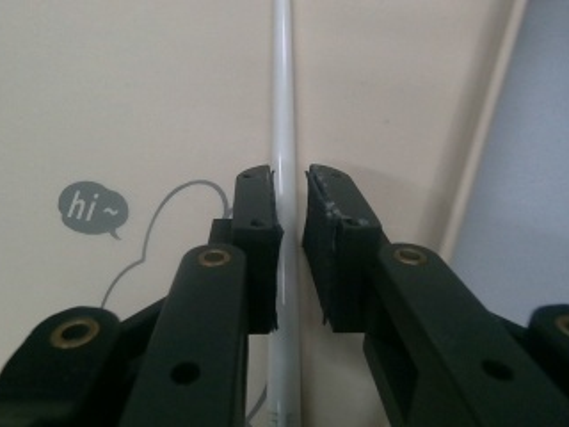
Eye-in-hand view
<question>Give me the depth of the point at 454,171. Use cm.</question>
<answer>10.4 centimetres</answer>
<question>Which one is less deep in the scene, the tray at 25,91 or the point at 400,50?</question>
<answer>the point at 400,50</answer>
<question>Between the tray at 25,91 and the point at 491,45, how far is it? Use cm.</question>
<answer>17.5 centimetres</answer>
<question>How much distance lies between the point at 100,292 and the point at 400,50, point to point? Use cm.</question>
<answer>11.8 centimetres</answer>
<question>Looking at this photo, what's the depth of the point at 367,77? Use cm.</question>
<answer>11.9 centimetres</answer>
<question>Depth-wise, the point at 367,301 or the point at 491,45: which comes first?</question>
<answer>the point at 367,301</answer>
